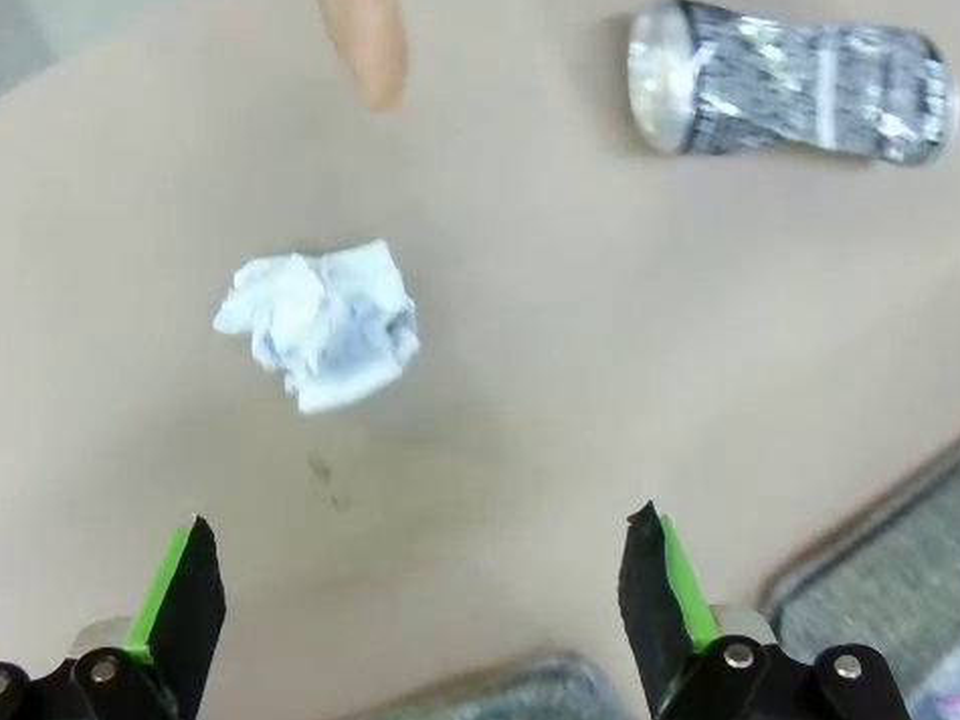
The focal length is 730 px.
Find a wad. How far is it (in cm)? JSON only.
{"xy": [320, 326], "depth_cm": 22.3}
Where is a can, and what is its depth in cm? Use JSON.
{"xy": [787, 81], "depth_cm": 18.6}
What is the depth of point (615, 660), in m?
0.26
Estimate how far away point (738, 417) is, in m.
0.25
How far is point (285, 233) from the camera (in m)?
0.24
